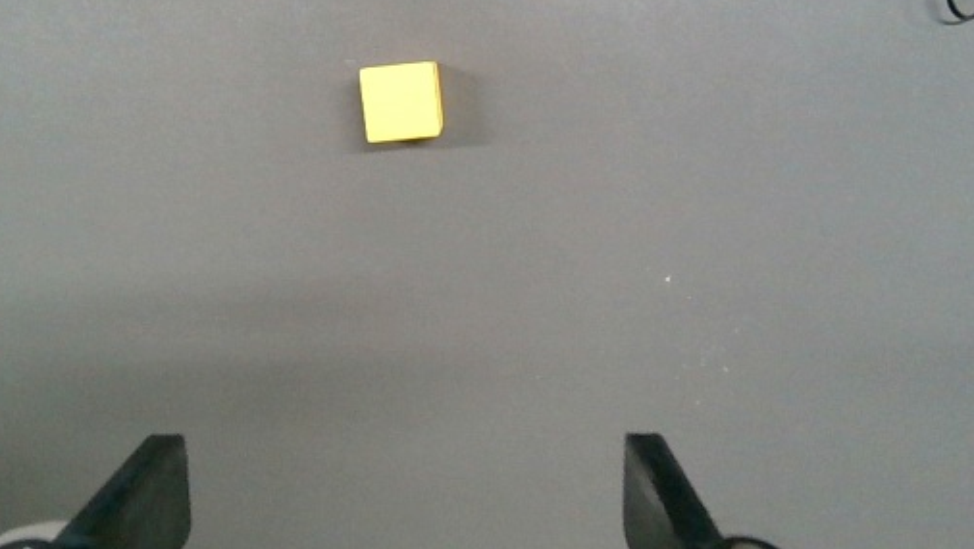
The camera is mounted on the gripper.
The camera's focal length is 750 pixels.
the yellow block at pixel <403, 108> measured width: 5.0 centimetres.
the yellow block at pixel <403, 108> depth value: 50.2 centimetres.
